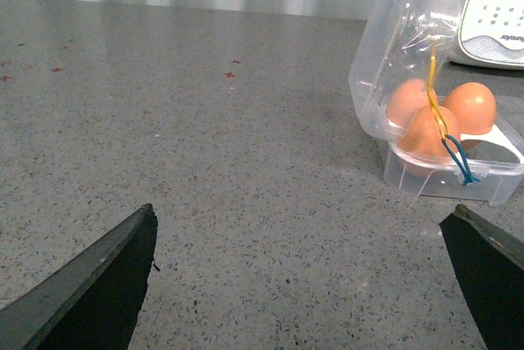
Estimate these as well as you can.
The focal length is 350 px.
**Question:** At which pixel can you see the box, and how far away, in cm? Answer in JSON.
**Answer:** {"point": [445, 178], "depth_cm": 24.8}

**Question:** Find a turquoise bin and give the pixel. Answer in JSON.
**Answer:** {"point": null}

